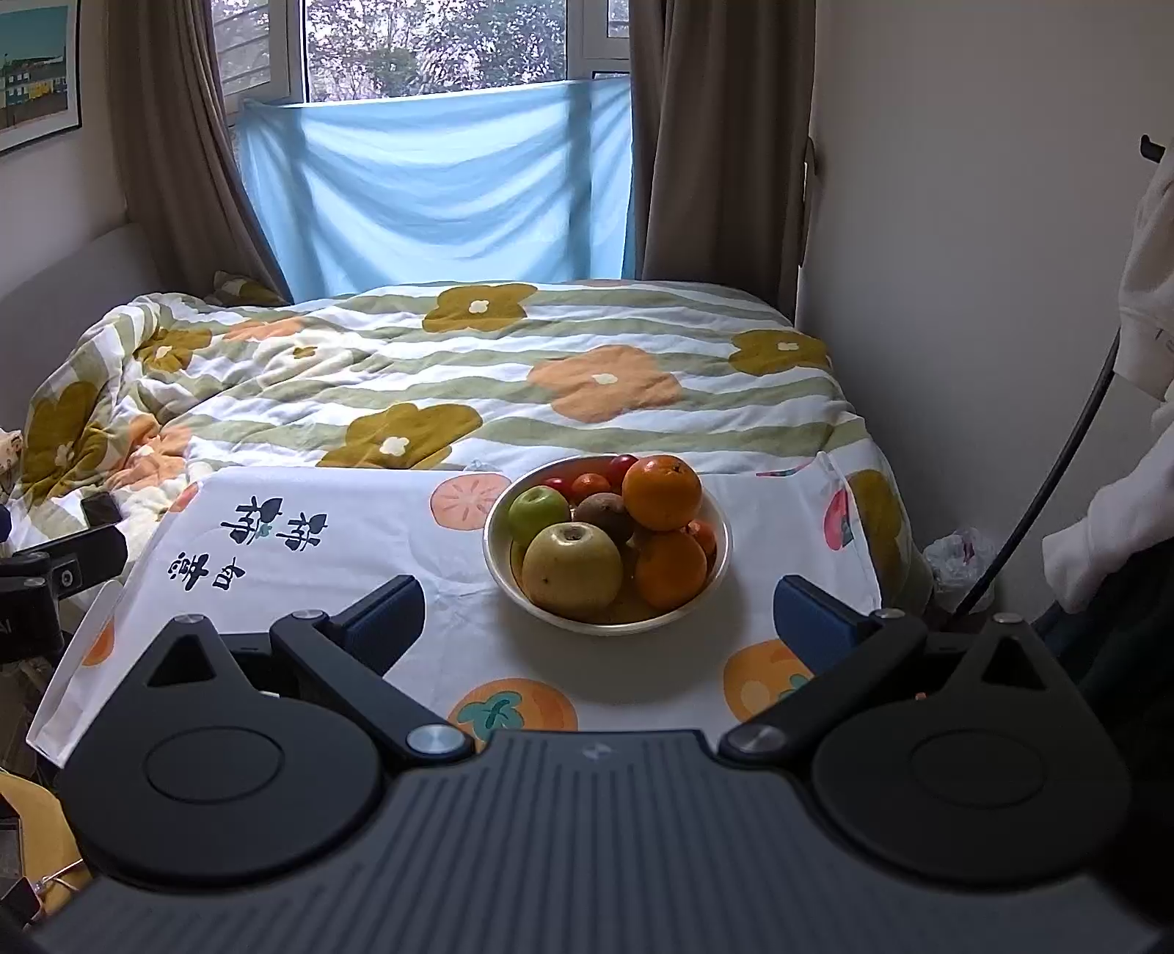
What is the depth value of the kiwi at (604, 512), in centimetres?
approximately 40.9 centimetres

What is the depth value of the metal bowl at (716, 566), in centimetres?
approximately 40.6 centimetres

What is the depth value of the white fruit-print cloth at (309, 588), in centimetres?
approximately 41.6 centimetres

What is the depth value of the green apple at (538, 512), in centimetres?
approximately 42.9 centimetres

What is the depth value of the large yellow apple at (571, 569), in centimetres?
approximately 37.0 centimetres

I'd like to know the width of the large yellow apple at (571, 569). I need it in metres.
approximately 0.072 metres

